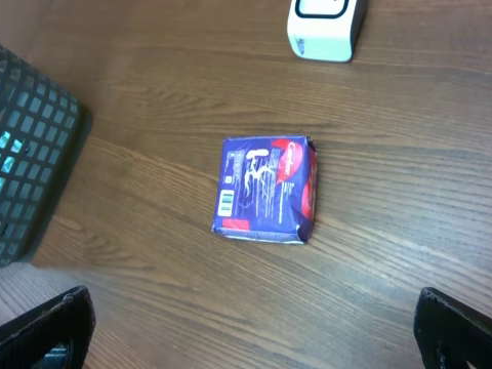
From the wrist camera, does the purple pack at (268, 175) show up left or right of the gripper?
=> Right.
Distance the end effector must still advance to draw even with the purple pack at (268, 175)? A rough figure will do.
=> 30 cm.
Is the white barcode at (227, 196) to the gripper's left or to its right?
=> Left.
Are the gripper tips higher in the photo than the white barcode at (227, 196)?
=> No.
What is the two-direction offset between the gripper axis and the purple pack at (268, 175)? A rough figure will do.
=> Right by 2 cm; down by 9 cm.
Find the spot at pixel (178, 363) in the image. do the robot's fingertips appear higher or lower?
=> Higher.
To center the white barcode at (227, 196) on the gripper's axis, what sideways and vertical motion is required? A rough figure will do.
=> Left by 3 cm; down by 12 cm.
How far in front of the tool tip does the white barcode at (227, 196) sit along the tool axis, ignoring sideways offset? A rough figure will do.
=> 31 cm.
